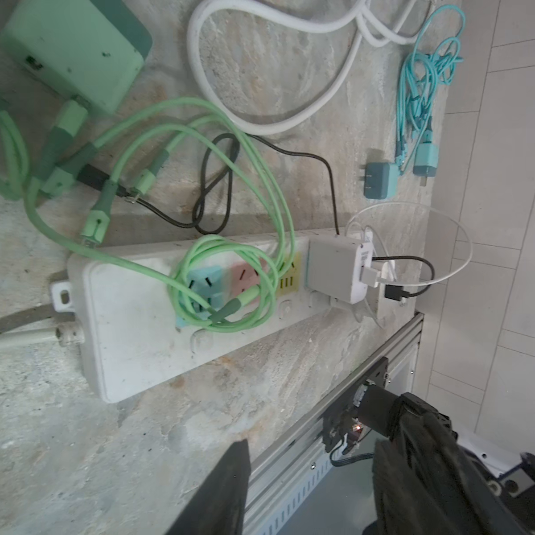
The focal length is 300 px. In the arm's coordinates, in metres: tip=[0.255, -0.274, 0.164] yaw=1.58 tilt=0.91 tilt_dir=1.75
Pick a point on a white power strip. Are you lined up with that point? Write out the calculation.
White power strip: at (140, 348)
Going straight down, the gripper lands at: (129, 335)
Offset right in the picture ≈ 0.004 m
Offset up in the picture ≈ -0.009 m
Picture right, in the arm's axes = (cos(yaw), sin(yaw)) = (cos(1.58), sin(1.58)) = (-0.009, 1.000)
Picture up, in the arm's axes = (-sin(yaw), cos(yaw)) = (-1.000, -0.009)
Move = offset right * picture right + offset up * picture up = 0.004 * (-0.009, 1.000) + (-0.009) * (-1.000, -0.009) = (0.009, 0.004) m
New position = tip + move = (0.255, -0.274) + (0.009, 0.004) = (0.264, -0.270) m
Length of the move = sqrt(0.009^2 + 0.004^2) = 0.010 m
Lined up (within 0.02 m)? 0.010 < 0.02, so yes
